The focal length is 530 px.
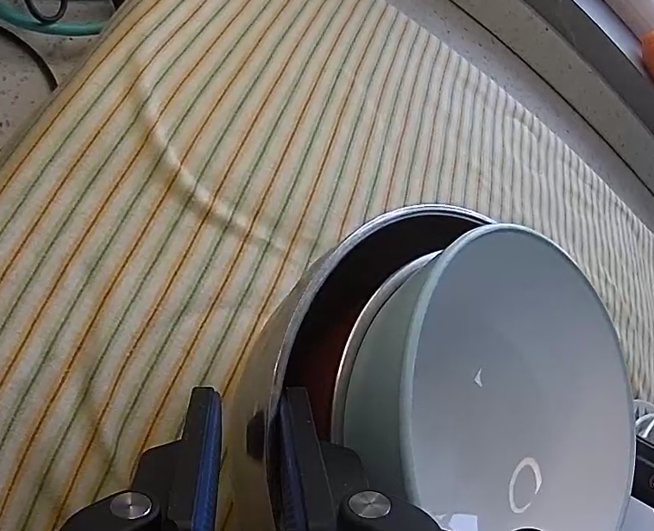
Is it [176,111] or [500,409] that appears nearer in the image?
[500,409]

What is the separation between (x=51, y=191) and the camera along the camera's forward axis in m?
0.17

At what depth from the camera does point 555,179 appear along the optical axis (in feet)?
1.18

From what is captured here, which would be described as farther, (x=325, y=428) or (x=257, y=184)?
(x=257, y=184)

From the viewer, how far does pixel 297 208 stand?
0.731ft

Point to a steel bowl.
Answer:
(289, 322)

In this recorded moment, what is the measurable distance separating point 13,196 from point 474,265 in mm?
151

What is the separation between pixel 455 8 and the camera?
45.4 centimetres

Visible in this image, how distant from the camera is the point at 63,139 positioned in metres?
0.18

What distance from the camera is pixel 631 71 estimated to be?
1.521ft

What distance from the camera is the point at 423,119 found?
0.962ft

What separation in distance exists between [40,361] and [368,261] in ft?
0.35

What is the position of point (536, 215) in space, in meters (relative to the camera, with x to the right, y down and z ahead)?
(0.133, -0.031, 0.317)

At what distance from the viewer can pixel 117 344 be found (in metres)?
0.17

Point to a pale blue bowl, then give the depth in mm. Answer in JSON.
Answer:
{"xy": [500, 383], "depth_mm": 147}

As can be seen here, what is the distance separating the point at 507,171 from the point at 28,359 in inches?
11.27

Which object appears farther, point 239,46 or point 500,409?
point 239,46

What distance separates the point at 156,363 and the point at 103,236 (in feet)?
0.16

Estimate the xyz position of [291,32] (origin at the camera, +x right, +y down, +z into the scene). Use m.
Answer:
(-0.016, -0.124, 0.264)

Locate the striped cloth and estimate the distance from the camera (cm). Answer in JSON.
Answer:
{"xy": [172, 210], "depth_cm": 19.5}
